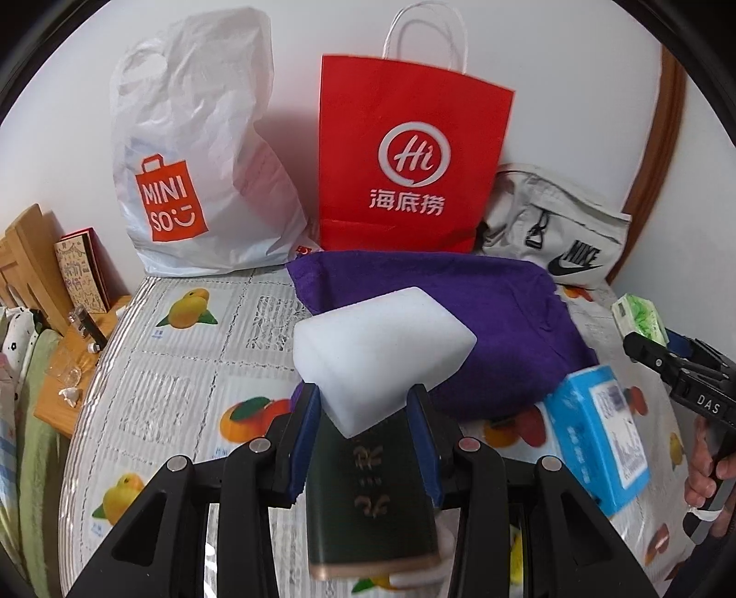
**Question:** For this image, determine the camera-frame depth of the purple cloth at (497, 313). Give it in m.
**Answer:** 0.345 metres

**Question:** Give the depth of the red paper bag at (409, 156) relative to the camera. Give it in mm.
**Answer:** 292 millimetres

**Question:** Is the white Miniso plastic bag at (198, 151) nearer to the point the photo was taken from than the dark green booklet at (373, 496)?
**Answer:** No

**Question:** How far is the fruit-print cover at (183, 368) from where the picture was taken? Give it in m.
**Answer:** 0.249 metres

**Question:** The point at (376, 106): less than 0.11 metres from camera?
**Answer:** No

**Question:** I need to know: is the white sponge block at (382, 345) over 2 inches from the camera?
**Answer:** Yes

